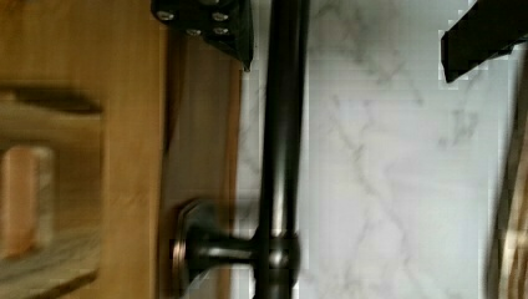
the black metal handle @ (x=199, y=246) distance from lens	8.0 in.
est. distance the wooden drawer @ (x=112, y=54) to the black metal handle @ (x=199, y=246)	4.1 in.
